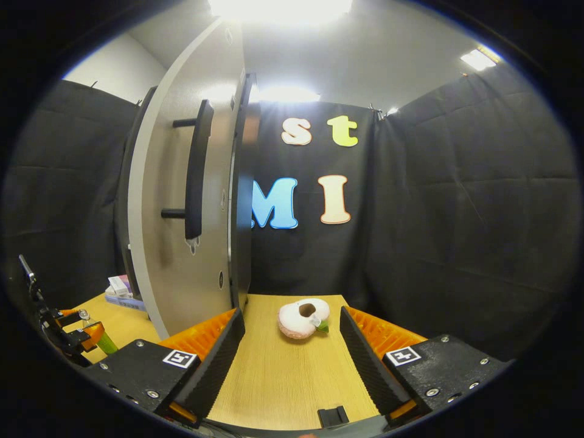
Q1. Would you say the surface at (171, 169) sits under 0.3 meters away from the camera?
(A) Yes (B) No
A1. (A) Yes

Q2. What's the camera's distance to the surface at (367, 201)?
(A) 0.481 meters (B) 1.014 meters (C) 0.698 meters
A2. (B) 1.014 meters

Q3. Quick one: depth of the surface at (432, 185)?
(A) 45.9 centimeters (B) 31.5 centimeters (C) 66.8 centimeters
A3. (C) 66.8 centimeters

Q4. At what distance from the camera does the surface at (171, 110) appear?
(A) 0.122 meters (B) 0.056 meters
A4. (A) 0.122 meters

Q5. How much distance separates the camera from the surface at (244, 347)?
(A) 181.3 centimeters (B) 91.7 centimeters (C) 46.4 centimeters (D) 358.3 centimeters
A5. (C) 46.4 centimeters

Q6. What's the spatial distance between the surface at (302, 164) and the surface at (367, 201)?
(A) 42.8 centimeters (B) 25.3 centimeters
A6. (A) 42.8 centimeters

